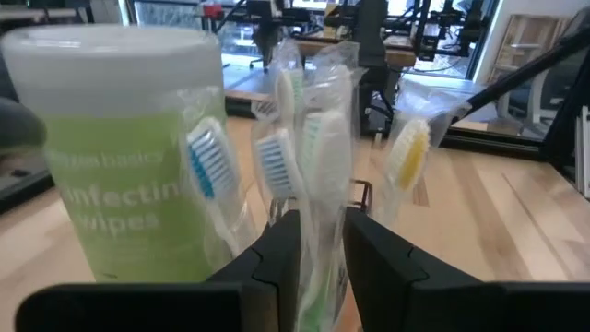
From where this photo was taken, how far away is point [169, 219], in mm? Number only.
172
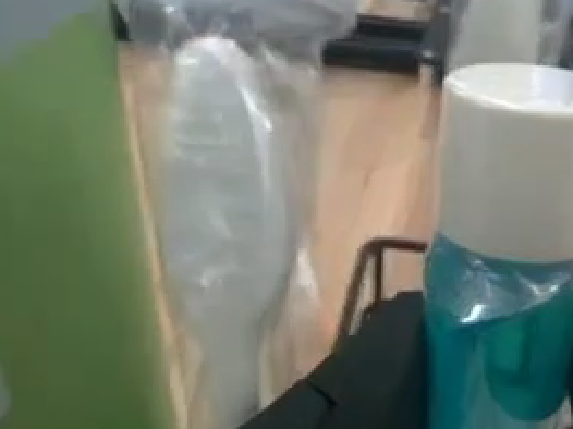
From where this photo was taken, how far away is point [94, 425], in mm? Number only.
131
